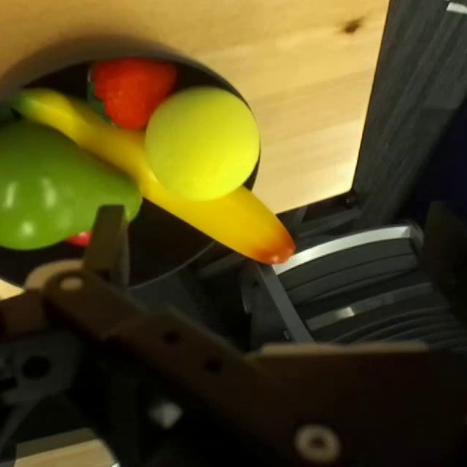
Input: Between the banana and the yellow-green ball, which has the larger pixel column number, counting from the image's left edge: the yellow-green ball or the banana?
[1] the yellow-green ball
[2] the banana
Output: 1
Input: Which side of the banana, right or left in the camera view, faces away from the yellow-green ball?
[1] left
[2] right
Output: 1
